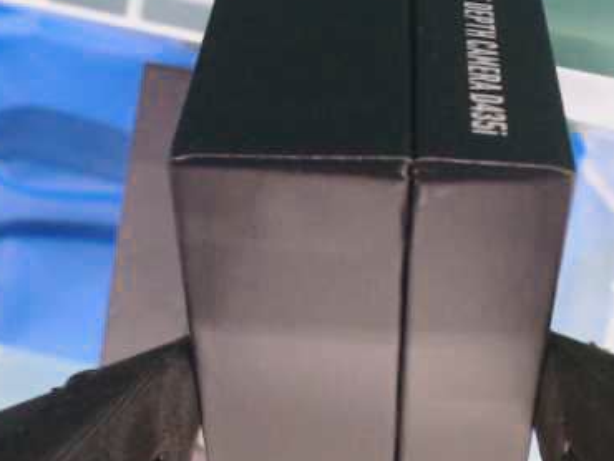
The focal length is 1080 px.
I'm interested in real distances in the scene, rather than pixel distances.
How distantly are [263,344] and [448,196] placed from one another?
3.2 cm

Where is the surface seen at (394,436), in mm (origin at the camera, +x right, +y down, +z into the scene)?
(12, 29, 149)

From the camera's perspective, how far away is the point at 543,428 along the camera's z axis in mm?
143

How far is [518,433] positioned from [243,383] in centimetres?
3.9

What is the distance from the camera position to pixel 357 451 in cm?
15.2

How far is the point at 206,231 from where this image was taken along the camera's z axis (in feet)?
0.419

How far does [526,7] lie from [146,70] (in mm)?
255

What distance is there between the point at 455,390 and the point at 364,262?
25mm

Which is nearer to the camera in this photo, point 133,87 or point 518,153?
point 518,153

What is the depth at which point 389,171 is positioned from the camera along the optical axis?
0.399ft

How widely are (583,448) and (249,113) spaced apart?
5.6cm

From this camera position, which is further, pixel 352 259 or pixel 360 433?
pixel 360 433

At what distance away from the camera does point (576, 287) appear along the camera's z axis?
398 millimetres

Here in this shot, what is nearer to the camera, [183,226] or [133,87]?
[183,226]

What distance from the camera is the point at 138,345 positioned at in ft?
1.335

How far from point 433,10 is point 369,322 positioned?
0.045 m

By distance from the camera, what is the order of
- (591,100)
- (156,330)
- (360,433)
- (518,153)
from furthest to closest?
(156,330) → (591,100) → (360,433) → (518,153)

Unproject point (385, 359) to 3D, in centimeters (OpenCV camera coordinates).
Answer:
(1.0, 1.7, 13.8)

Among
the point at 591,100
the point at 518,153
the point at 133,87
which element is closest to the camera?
the point at 518,153

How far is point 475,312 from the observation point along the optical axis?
0.435 ft

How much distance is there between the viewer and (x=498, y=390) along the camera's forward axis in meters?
0.141

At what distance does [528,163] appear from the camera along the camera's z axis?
122 mm

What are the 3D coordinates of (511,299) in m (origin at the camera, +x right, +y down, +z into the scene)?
(0.025, 0.008, 0.131)
